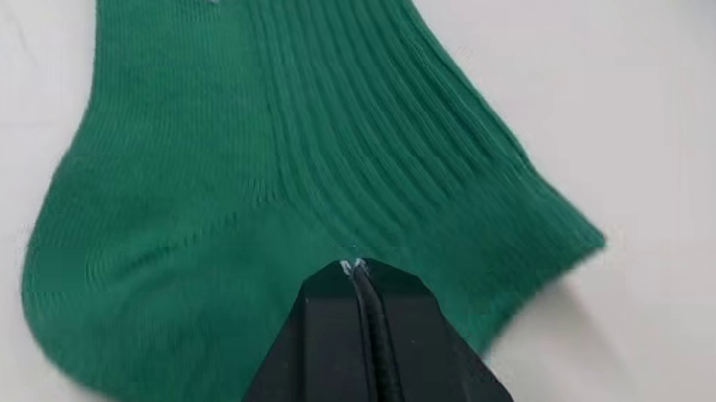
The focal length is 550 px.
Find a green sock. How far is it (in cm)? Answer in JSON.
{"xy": [284, 126], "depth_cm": 11.8}
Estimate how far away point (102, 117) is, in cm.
11.5
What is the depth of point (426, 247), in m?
0.104
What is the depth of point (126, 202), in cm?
10.4
